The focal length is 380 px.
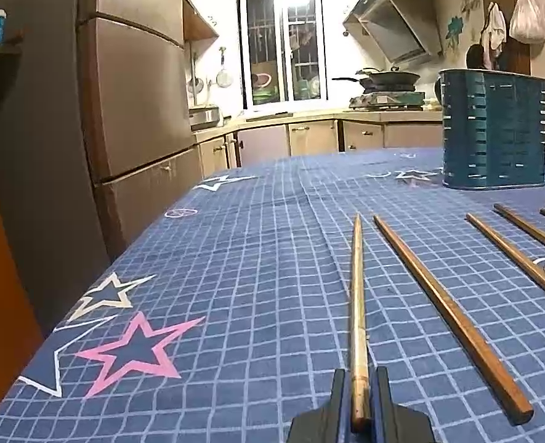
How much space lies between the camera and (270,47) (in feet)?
11.05

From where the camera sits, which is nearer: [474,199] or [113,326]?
[113,326]

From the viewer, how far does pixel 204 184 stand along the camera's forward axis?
2.158ft

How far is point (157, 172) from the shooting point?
91.5 centimetres

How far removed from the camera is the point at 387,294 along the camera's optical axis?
0.19 metres

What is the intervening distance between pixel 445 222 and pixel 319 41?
3521mm

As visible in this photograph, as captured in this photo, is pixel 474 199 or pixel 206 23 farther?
pixel 206 23

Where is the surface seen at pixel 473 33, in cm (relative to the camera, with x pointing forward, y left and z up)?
(158.8, -94.7, 103.1)

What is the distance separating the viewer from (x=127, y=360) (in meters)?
0.17

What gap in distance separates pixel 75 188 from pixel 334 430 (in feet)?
2.60

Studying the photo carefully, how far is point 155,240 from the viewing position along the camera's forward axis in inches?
14.18

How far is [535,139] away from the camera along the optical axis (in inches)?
14.61

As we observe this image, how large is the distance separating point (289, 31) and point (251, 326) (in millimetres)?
3671

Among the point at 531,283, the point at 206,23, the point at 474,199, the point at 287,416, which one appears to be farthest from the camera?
the point at 206,23

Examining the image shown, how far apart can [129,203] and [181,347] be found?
67.2 cm

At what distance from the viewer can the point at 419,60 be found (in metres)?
2.23

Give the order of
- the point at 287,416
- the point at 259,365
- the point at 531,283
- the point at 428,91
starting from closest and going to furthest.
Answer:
1. the point at 287,416
2. the point at 259,365
3. the point at 531,283
4. the point at 428,91

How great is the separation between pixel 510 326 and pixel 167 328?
6.74 inches

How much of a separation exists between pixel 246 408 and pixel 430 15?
2500 mm

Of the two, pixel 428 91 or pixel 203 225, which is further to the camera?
pixel 428 91

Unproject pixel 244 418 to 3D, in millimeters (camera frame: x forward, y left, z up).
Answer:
(119, 12, -67)

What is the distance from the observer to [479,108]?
1.180ft

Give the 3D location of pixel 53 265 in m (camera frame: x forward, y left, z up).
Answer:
(0.773, 0.518, -0.074)
